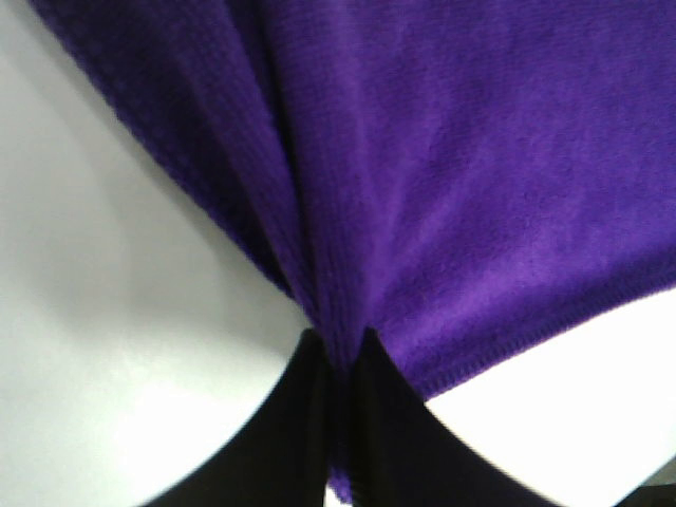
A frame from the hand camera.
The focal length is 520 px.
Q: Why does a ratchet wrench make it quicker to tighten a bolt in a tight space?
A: It turns the bolt in one direction and swings back freely in the other, so you don't have to lift it off and reposition it.
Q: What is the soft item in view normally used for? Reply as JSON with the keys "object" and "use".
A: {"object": "cloth", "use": "wiping or drying things"}
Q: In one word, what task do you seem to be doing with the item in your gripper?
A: Folding
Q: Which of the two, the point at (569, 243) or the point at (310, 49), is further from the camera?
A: The point at (569, 243)
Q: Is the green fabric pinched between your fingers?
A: The pinched fabric is purple, not green.
